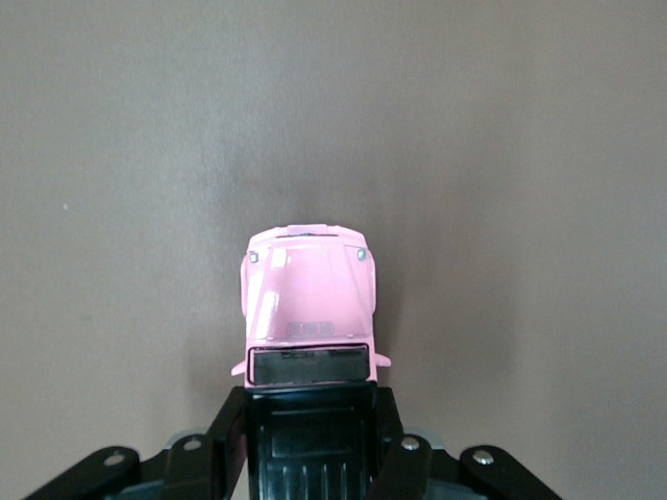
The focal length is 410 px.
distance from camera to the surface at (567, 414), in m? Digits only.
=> 0.183
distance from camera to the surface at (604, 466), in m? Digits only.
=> 0.187
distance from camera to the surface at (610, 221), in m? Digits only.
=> 0.177
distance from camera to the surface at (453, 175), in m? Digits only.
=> 0.171
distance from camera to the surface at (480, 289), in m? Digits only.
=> 0.176
